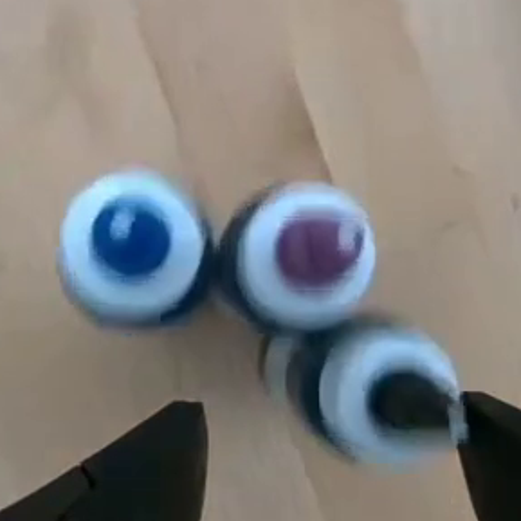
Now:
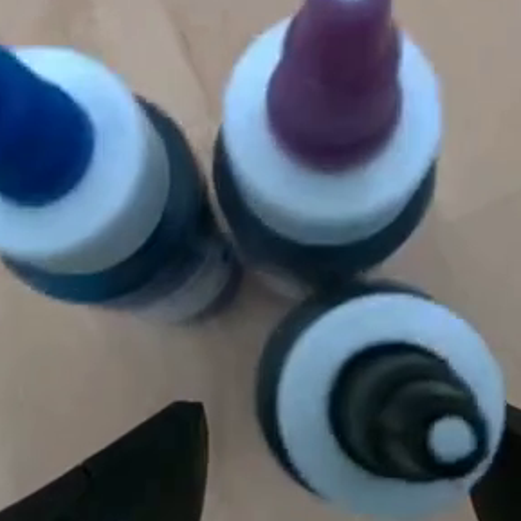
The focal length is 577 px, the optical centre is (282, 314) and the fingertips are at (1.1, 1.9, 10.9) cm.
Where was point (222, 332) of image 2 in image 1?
[181, 336]
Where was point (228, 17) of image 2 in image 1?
[201, 65]
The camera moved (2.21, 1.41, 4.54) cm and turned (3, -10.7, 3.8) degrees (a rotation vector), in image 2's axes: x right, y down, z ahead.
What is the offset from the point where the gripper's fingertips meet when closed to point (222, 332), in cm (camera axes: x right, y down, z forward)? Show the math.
In image 1: (181, 336)
Lens distortion: small
Without the rotation = (181, 336) rotated by (-3, 10.7, -3.8) degrees = (292, 369)
Shift in x = 292 - 222 = 70 px
Pixels from centre = 292 - 282 = 10 px
Depth = (focal length * move right - pixels from centre * move ahead) / shift = (577 * 2.21 - 10 * 4.54) / 70 = (1275.17 - 45.4) / 70 = 1229.77 / 70 = 17.6 cm
Right of the camera = (x - centre x) * depth / focal length = (222 - 282) * 17.6 / 577 = -1.8 cm
Down from the camera = (y - centre y) * depth / focal length = (332 - 314) * 17.6 / 577 = 0.5 cm
From the fingertips = (right, down, depth) - fingertips = (-1.8, 0.5, 17.6) - (1.1, 1.9, 10.9) = (-2.9, -1.4, 6.7) cm
Between the fingers? no
